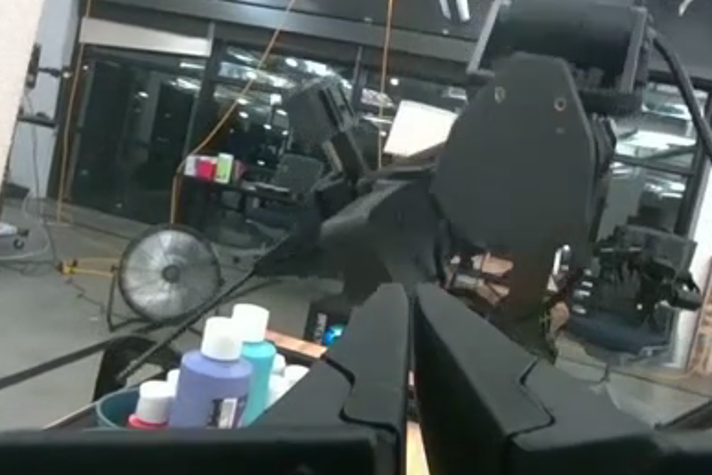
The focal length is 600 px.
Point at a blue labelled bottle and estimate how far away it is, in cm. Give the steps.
Pixel: (208, 404)
Opposite edges: (181, 368), (249, 384)
Size in pixels = sqrt((249 - 181)^2 + (384 - 368)^2) = 70 px
Physical size ≈ 4.8 cm
Depth = focal length * physical size / size in pixels = 600 * 4.8 / 70 = 41.1 cm
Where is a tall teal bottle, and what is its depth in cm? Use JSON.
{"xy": [249, 317], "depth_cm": 45.4}
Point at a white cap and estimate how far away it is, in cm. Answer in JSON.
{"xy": [221, 347], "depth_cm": 41.1}
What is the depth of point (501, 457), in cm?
6.2
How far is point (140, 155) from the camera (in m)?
4.700
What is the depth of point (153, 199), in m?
4.735
